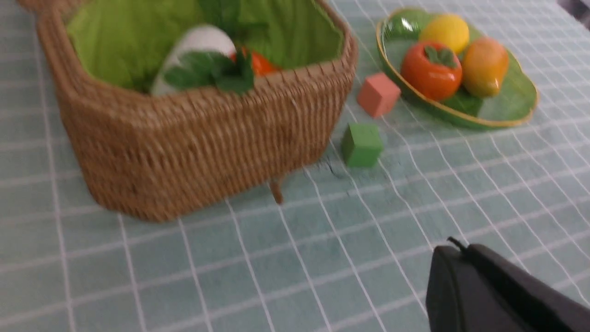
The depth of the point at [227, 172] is 38 cm.
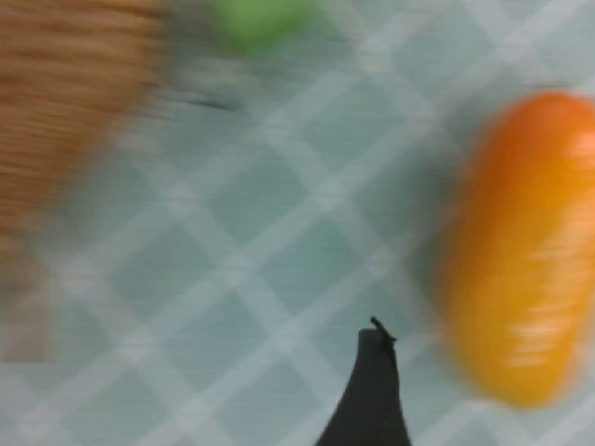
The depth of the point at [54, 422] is 24 cm.
